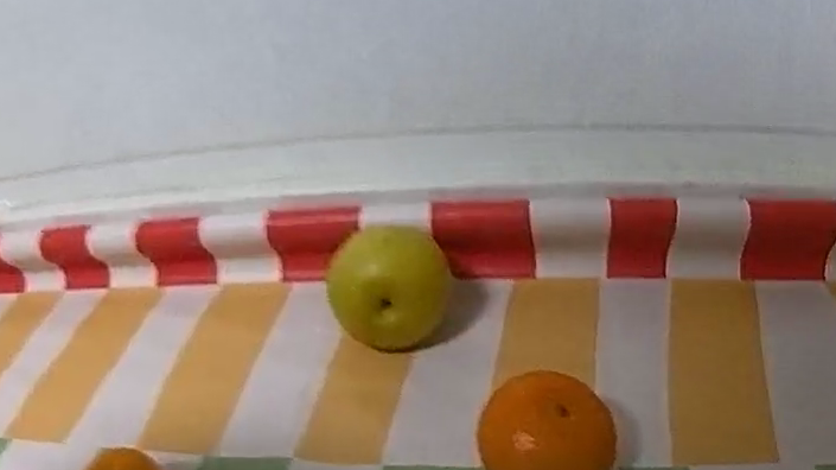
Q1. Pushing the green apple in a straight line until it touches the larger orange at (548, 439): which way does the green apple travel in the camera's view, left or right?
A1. right

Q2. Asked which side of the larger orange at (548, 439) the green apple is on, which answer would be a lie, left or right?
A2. right

